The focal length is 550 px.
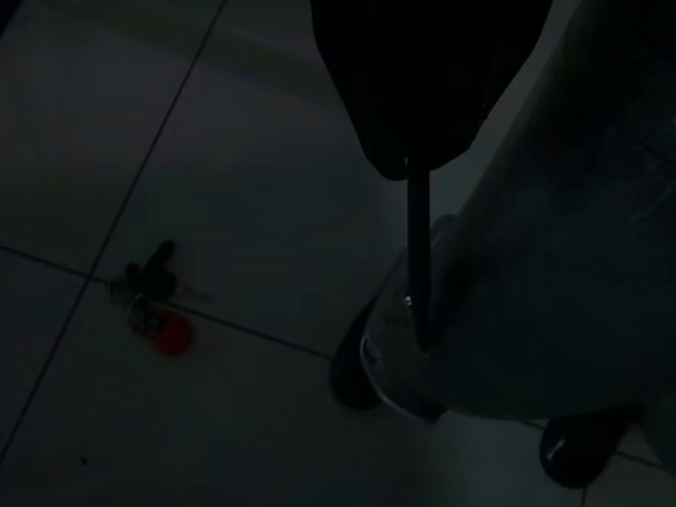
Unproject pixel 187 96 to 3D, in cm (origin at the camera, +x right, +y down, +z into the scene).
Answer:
(-17.9, -18.8, 65.5)

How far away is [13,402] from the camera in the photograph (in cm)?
55.6

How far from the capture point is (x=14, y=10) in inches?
27.09

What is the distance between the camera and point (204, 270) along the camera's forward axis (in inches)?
23.49

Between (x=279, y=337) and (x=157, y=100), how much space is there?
31.8 cm

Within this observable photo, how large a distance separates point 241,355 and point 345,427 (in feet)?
0.425

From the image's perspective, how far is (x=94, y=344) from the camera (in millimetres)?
571

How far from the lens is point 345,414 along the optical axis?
1.860ft

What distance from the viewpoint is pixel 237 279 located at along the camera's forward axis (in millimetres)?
596

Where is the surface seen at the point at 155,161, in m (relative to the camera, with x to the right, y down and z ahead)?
(-0.207, -0.105, 0.629)

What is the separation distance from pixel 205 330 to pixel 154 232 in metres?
0.123

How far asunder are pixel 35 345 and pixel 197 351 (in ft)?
0.531

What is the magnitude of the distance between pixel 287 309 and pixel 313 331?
0.037 metres

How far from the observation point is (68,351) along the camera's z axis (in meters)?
0.569

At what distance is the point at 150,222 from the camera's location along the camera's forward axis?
0.608 metres

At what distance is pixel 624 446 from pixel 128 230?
585 mm

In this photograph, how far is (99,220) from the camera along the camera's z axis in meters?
0.607

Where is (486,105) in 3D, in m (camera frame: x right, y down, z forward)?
(0.023, -0.022, 0.081)
